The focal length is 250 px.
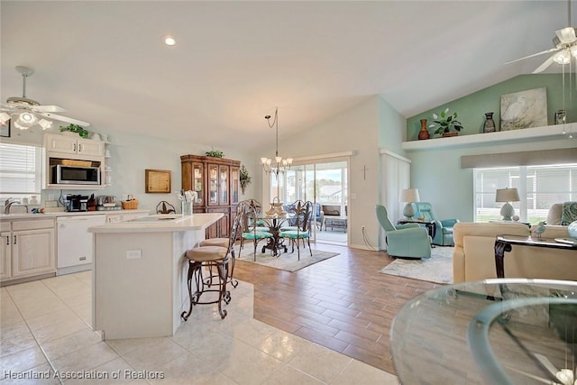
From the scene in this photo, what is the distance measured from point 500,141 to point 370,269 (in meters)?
4.84

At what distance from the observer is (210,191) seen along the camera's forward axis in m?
6.11

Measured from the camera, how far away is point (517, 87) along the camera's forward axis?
236 inches

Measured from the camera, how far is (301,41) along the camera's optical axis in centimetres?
339

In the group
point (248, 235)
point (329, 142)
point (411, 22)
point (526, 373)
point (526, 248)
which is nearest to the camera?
point (526, 373)

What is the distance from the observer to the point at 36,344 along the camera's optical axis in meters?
2.12

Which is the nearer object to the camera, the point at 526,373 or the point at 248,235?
the point at 526,373

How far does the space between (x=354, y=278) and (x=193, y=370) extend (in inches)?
102

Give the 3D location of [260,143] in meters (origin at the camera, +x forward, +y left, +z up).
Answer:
(7.26, 0.81, 1.40)

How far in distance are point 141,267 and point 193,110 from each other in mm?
3419

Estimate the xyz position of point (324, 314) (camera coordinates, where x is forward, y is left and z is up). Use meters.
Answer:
(2.64, -0.37, -1.27)

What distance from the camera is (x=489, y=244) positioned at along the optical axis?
292 cm

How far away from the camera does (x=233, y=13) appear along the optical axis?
2.77 metres

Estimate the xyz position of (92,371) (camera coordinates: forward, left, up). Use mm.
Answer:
(1796, 1391, -1266)

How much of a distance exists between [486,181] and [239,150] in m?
6.59

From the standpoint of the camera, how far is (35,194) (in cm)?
416

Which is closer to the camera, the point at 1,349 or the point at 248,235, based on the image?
the point at 1,349

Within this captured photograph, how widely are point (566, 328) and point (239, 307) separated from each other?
9.12 ft

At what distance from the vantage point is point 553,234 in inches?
106

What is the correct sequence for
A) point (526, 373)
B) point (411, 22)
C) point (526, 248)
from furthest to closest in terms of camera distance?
point (411, 22) > point (526, 248) > point (526, 373)

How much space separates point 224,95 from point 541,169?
23.6ft

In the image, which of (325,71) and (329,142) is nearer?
(325,71)

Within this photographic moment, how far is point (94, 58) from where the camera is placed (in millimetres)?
3088
